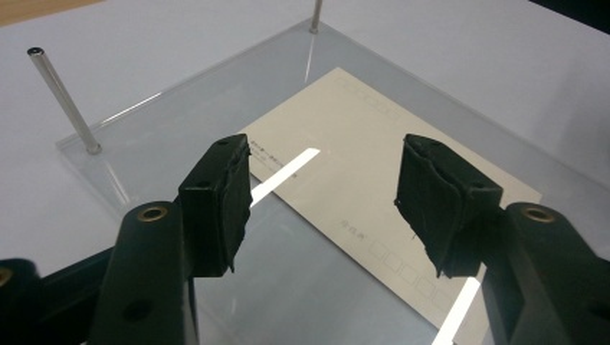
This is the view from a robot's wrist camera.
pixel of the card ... (374, 157)
